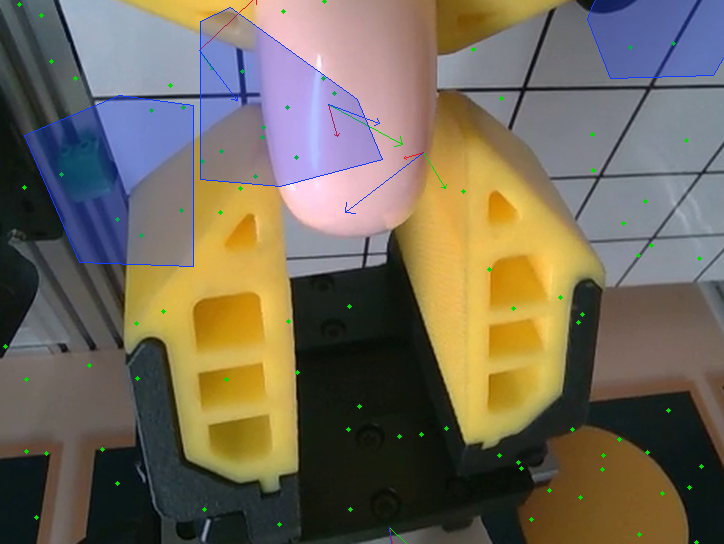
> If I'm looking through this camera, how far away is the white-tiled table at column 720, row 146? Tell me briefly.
Roughly 52.4cm from the viewpoint.
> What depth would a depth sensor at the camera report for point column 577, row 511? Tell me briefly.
The depth is 64.5cm.
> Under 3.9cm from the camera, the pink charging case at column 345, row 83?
No.
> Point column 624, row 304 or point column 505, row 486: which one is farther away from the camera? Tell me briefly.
The farther one is point column 624, row 304.
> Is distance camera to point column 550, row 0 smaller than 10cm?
Yes.
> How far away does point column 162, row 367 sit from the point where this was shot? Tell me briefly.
I'd estimate 9.7cm.
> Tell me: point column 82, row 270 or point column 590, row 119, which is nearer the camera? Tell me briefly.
I'd say point column 590, row 119.
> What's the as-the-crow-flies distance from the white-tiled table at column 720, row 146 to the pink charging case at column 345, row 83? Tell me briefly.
Roughly 56.4cm.
